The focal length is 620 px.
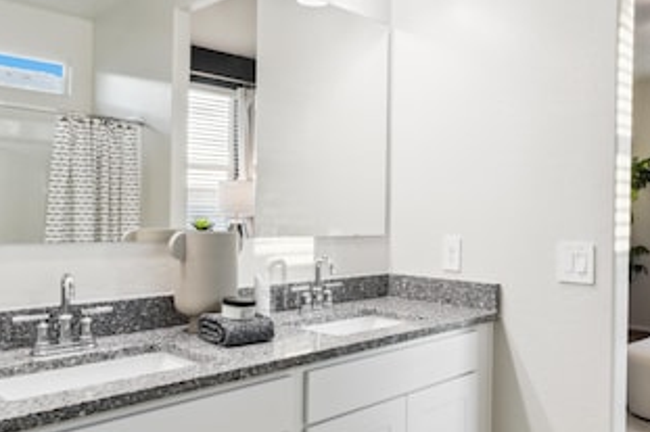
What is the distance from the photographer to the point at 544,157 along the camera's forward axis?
1972 millimetres

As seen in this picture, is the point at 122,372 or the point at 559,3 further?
the point at 559,3

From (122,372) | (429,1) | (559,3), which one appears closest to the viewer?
(122,372)

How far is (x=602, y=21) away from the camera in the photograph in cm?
182

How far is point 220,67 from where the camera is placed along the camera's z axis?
202 centimetres

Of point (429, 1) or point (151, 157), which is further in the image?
point (429, 1)

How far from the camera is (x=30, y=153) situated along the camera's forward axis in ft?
5.43

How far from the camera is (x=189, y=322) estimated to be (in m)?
1.87

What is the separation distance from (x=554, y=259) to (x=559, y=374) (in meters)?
0.37

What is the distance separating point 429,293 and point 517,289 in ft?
1.26

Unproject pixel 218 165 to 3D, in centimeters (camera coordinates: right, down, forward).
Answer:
(-32, -16, 200)

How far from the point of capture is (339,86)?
237 cm

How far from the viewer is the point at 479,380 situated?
2072mm

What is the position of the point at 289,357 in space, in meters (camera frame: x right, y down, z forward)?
(-0.08, 0.34, 1.50)

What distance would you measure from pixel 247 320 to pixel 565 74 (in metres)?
1.24

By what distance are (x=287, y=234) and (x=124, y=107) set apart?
0.71m

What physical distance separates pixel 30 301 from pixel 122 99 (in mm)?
580

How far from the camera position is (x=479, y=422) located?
2075 millimetres

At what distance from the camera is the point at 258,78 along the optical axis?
214cm

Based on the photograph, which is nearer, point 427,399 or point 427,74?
point 427,399

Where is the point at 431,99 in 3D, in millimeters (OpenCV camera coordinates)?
(416, -448, 2333)

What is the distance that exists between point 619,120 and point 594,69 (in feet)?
0.58

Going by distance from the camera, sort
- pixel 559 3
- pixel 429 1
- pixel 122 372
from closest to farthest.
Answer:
pixel 122 372, pixel 559 3, pixel 429 1
